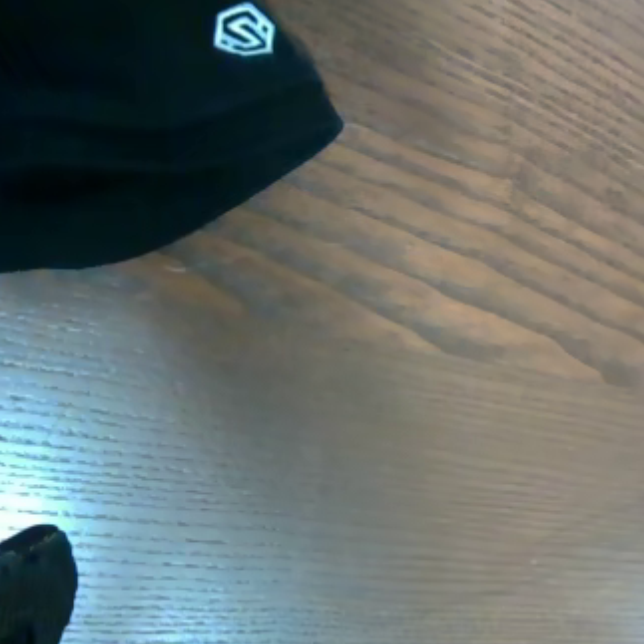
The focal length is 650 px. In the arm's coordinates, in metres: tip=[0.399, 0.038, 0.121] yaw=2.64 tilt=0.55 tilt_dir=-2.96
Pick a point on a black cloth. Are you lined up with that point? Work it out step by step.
Black cloth: at (50, 154)
Where the gripper would land: (207, 386)
Gap right in the image ~ -0.042 m
Gap up in the image ~ 0.069 m
Image right, in the arm's axes = (cos(yaw), sin(yaw)) = (cos(2.64), sin(2.64)) = (-0.877, 0.481)
Image up, in the arm's axes = (-sin(yaw), cos(yaw)) = (-0.481, -0.877)
Move = gap right * image right + gap up * image up = -0.042 * (-0.877, 0.481) + 0.069 * (-0.481, -0.877) = (0.004, -0.081) m
Goal = tip + move = (0.399, 0.038) + (0.004, -0.081) = (0.403, -0.043) m
Length of the move = sqrt(0.004**2 + (-0.081)**2) = 0.081 m
Lined up (within 0.02 m)? 0.081 >= 0.02, so no
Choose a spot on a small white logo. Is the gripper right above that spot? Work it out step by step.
Small white logo: at (246, 28)
Where the gripper would land: (207, 386)
Gap right in the image ~ 0.011 m
Gap up in the image ~ 0.110 m
Image right, in the arm's axes = (cos(yaw), sin(yaw)) = (cos(2.64), sin(2.64)) = (-0.877, 0.481)
Image up, in the arm's axes = (-sin(yaw), cos(yaw)) = (-0.481, -0.877)
Move = gap right * image right + gap up * image up = 0.011 * (-0.877, 0.481) + 0.110 * (-0.481, -0.877) = (-0.063, -0.091) m
Goal = tip + move = (0.399, 0.038) + (-0.063, -0.091) = (0.336, -0.053) m
Length of the move = sqrt((-0.063)**2 + (-0.091)**2) = 0.111 m
Lined up (within 0.02 m)? 0.111 >= 0.02, so no
